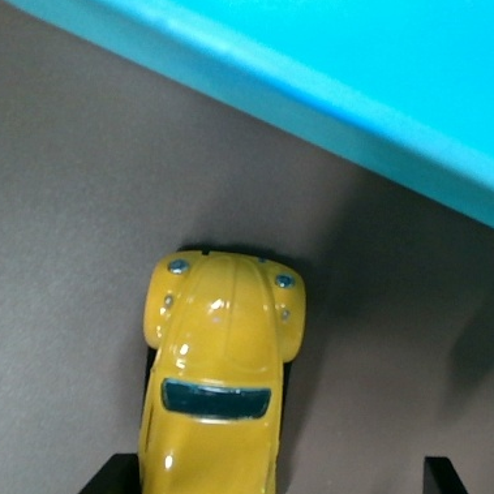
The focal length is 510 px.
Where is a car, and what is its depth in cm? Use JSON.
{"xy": [218, 408], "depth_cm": 14.1}
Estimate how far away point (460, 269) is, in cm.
17.8
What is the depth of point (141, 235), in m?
0.16
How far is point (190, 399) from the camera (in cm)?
14.1
